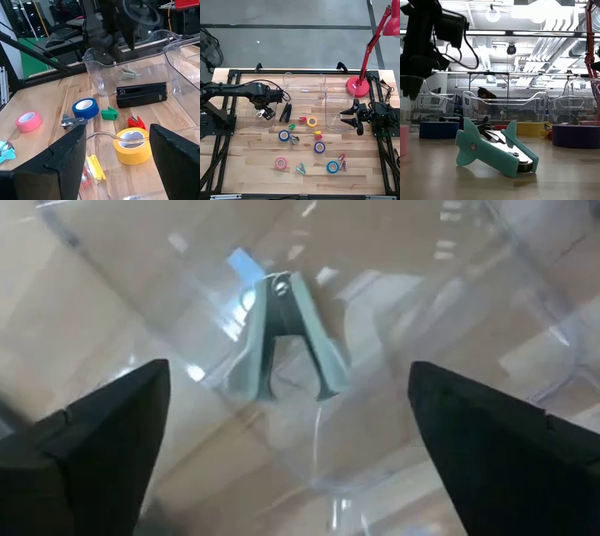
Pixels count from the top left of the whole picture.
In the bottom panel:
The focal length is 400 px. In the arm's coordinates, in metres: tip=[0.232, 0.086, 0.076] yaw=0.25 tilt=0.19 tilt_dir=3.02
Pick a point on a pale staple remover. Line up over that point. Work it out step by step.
Pale staple remover: pixel (282, 316)
Going straight down, the gripper lands at: (307, 316)
Offset right in the image: about -0.011 m
Offset up in the image: about -0.001 m
Image right, in the arm's axes = (cos(yaw), sin(yaw)) = (cos(0.25), sin(0.25)) = (0.969, 0.247)
Image up, in the arm's axes = (-sin(yaw), cos(yaw)) = (-0.247, 0.969)
Move = offset right * image right + offset up * image up = -0.011 * (0.969, 0.247) + (-0.001) * (-0.247, 0.969) = (-0.010, -0.004) m
Target = tip + move = (0.232, 0.086) + (-0.010, -0.004) = (0.222, 0.082) m
Distance to move = sqrt((-0.010)^2 + (-0.004)^2) = 0.011 m
Lined up before moving (within 0.02 m)? 0.011 < 0.02, so yes
